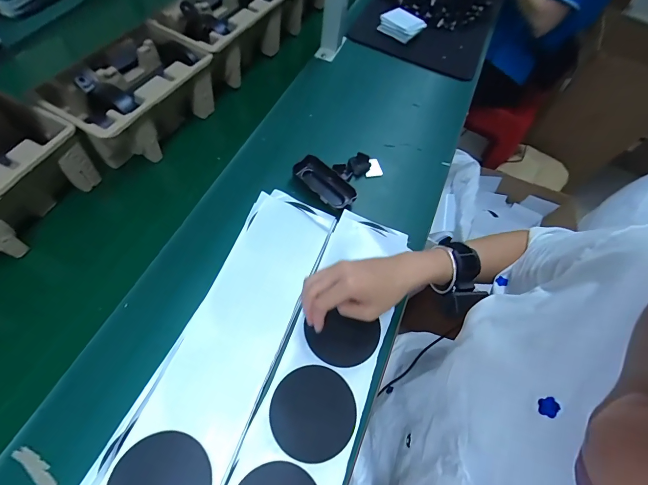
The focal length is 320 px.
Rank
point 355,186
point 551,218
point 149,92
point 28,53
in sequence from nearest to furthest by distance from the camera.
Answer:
point 149,92 → point 355,186 → point 28,53 → point 551,218

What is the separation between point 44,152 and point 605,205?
3.594 ft

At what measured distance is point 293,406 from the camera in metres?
0.37

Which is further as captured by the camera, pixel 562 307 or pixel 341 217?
pixel 341 217

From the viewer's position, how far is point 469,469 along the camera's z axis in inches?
9.37

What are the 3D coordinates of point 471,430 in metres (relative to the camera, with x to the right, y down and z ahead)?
(0.113, 0.145, 0.249)

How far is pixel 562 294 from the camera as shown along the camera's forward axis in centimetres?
26.4

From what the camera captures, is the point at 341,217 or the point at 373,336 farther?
the point at 341,217

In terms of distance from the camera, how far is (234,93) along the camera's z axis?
64.3 cm

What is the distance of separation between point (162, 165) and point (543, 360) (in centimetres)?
58.5

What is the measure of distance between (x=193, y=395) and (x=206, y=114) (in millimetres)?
471

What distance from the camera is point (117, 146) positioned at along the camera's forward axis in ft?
1.54

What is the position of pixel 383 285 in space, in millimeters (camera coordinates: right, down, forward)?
(65, 47, 354)

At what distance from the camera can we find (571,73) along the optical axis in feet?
3.42

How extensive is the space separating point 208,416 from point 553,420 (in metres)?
0.31

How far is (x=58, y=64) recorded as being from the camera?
0.84 meters

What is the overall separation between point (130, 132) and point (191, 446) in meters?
0.42

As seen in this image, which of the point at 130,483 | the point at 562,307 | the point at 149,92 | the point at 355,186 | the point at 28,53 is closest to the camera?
the point at 562,307

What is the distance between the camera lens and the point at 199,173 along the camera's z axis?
60.5 centimetres

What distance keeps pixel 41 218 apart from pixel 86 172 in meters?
0.10

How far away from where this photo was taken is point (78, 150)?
0.45m

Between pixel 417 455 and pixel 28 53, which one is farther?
pixel 28 53

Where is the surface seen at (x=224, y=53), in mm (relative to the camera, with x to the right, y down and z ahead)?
(-175, -332, 568)
